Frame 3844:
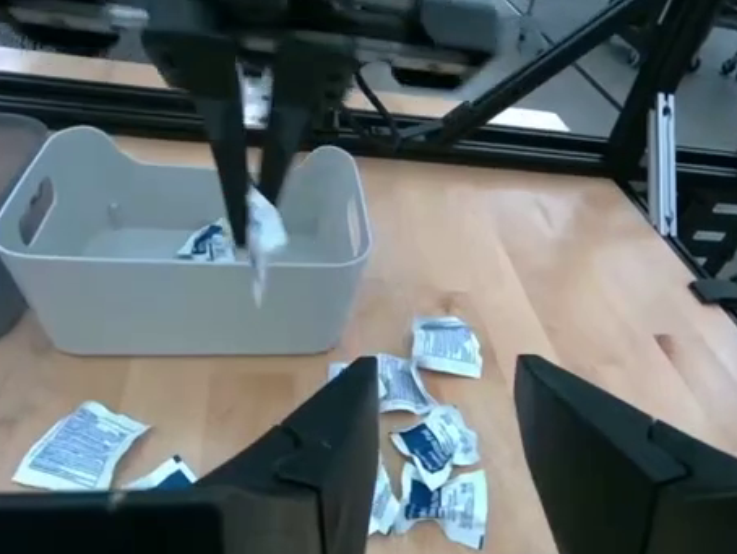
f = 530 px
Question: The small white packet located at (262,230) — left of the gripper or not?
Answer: yes

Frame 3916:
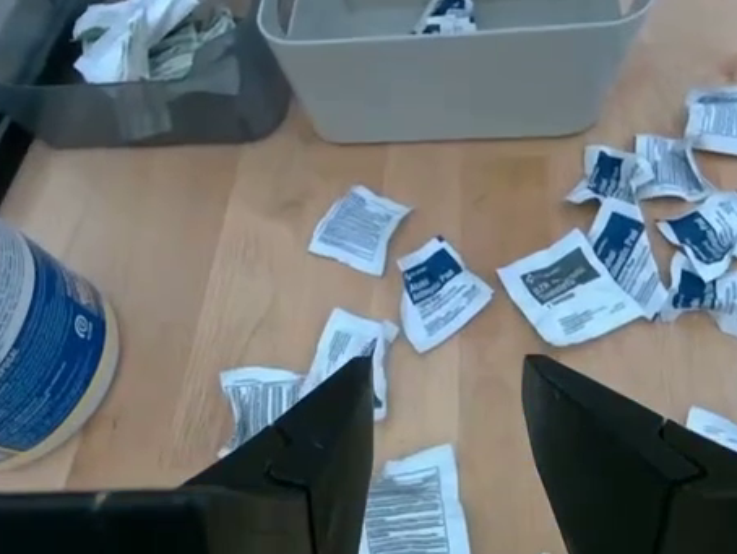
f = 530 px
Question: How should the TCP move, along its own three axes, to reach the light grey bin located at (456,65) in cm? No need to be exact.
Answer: 2 cm to the right, then 7 cm up, then 18 cm forward

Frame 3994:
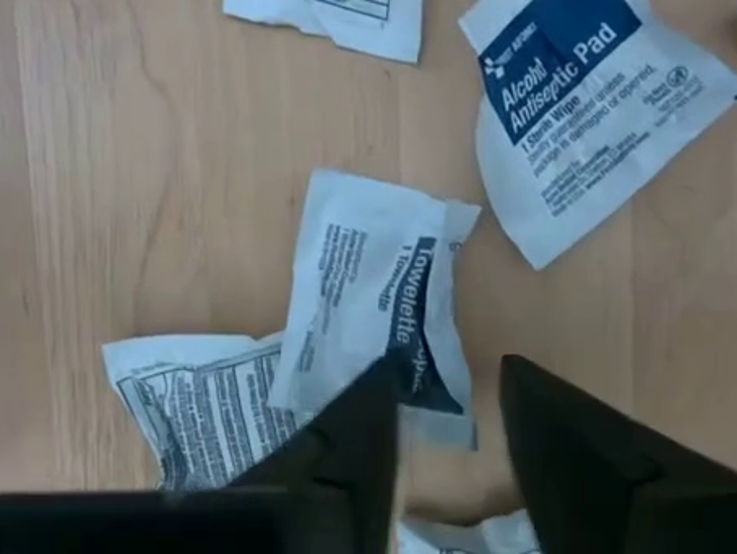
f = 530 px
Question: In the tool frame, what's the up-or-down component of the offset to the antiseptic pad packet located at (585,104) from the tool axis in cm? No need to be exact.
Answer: 5 cm up

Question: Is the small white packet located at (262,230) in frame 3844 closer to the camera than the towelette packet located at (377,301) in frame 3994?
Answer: no

